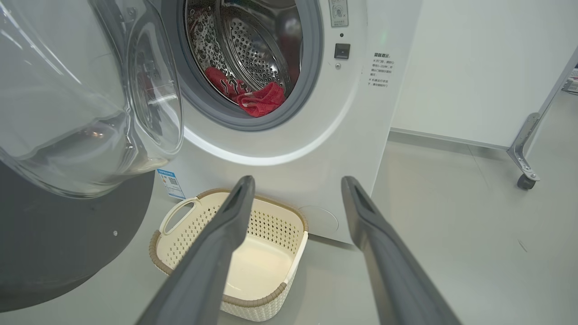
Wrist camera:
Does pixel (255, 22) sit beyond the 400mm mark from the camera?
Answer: yes
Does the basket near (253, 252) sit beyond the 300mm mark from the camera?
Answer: yes
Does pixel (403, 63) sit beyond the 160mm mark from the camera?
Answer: yes
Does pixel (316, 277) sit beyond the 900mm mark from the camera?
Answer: no
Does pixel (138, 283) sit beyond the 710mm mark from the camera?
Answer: no
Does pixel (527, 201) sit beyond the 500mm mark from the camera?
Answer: yes
